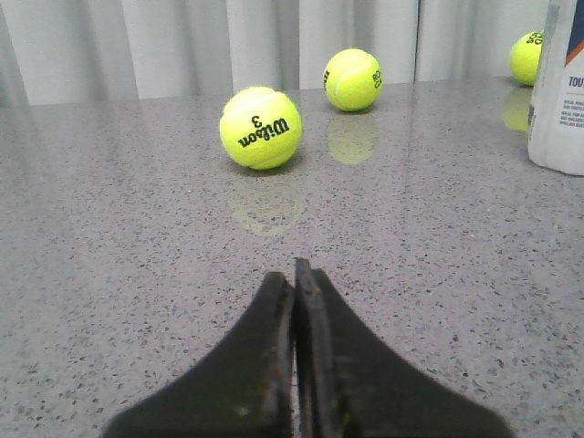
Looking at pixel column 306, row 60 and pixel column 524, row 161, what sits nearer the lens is pixel column 524, row 161.
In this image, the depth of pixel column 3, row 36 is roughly 618 millimetres.
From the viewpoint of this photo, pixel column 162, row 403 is 62 millimetres away.
